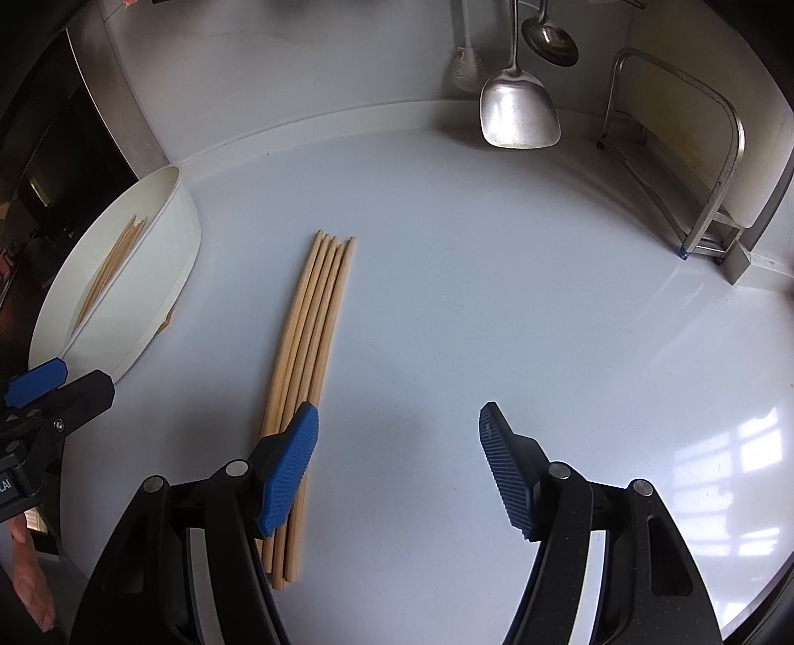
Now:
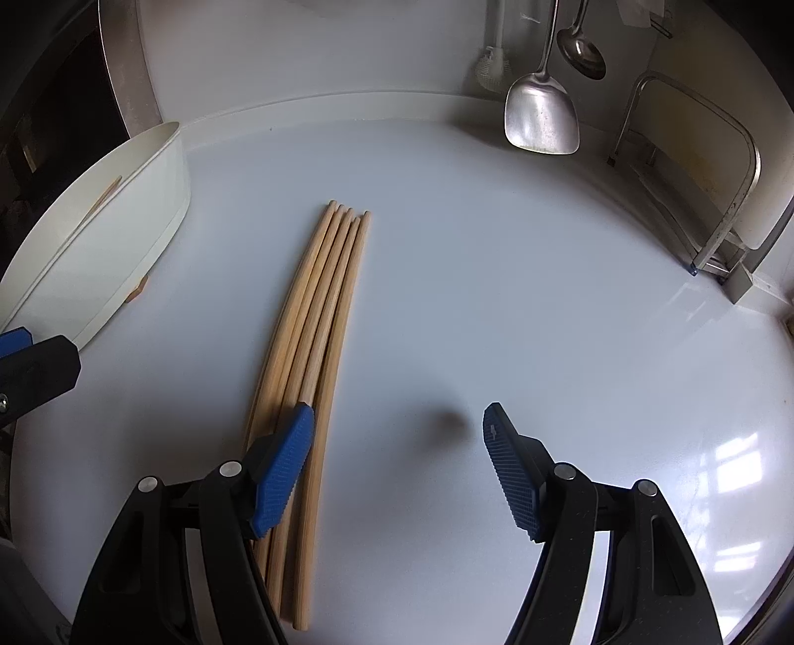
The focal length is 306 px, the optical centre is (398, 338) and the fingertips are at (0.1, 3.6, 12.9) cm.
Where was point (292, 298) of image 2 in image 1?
[288, 324]
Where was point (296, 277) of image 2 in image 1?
[291, 305]
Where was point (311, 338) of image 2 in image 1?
[304, 357]
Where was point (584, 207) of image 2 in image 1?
[564, 201]
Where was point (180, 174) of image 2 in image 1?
[189, 218]
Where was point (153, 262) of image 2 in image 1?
[176, 297]
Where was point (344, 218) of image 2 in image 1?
[330, 245]
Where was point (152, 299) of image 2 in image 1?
[177, 329]
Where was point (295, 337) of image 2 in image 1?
[292, 356]
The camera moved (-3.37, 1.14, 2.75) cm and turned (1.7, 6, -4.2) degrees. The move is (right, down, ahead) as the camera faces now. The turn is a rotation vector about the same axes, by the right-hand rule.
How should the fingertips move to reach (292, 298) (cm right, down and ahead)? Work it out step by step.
Match in image 1: (288, 324)
Lens distortion: small
Corrected for the turn = (288, 324) rotated by (-1.7, -6, 4.2) degrees = (252, 323)
Disparity in x = 252 - 292 = -40 px
Pixels from centre = 252 - 398 = -146 px
Depth = (focal length * move right - pixels from centre * move ahead) / disparity = (306 * (-3.37) - (-146) * 2.75) / (-40) = (-1031.22 - (-401.5)) / (-40) = -629.72 / (-40) = 15.7 cm
Right of the camera: about -5.7 cm
Down from the camera: about -2.1 cm
From the fingertips = (right, down, depth) - fingertips = (-5.7, -2.1, 15.7) - (0.1, 3.6, 12.9) = (-5.8, -5.7, 2.8) cm
Between the fingers? no
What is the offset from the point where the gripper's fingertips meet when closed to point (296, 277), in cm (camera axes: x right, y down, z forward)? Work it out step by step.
Match in image 1: (291, 305)
Lens distortion: small
Corrected for the turn = (291, 305) rotated by (-1.7, -6, 4.2) degrees = (257, 304)
Disparity in x = 257 - 296 = -39 px
Pixels from centre = 257 - 398 = -141 px
Depth = (focal length * move right - pixels from centre * move ahead) / disparity = (306 * (-3.37) - (-141) * 2.75) / (-39) = (-1031.22 - (-387.75)) / (-39) = -643.47 / (-39) = 16.5 cm
Right of the camera: about -5.8 cm
Down from the camera: about -3.5 cm
From the fingertips = (right, down, depth) - fingertips = (-5.8, -3.5, 16.5) - (0.1, 3.6, 12.9) = (-5.9, -7.1, 3.6) cm
Between the fingers? no
